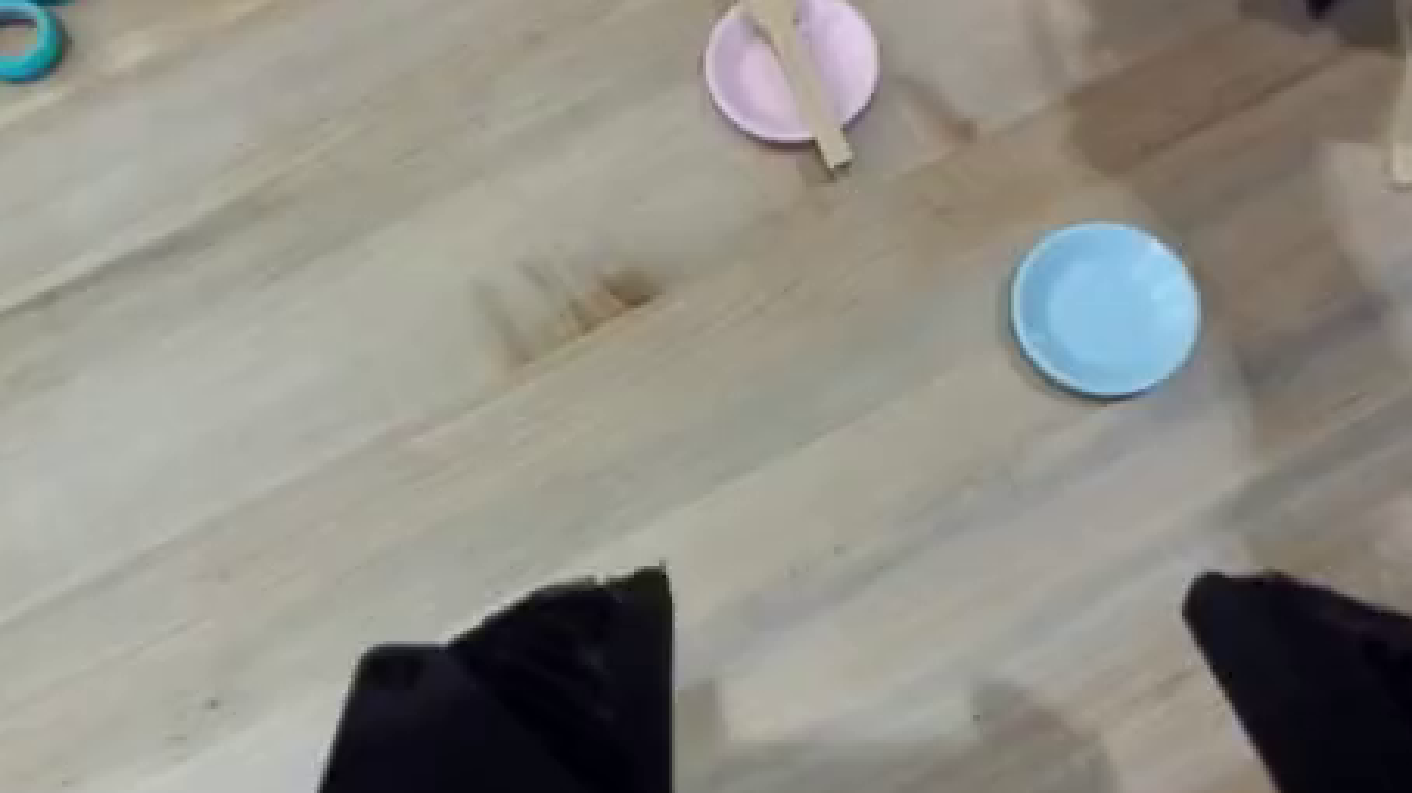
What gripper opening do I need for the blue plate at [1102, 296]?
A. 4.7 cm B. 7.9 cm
B

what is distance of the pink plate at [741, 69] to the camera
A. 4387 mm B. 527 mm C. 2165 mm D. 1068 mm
B

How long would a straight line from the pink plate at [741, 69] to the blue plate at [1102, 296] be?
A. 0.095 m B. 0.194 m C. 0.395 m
B

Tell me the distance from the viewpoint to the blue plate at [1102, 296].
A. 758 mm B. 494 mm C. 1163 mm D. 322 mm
B

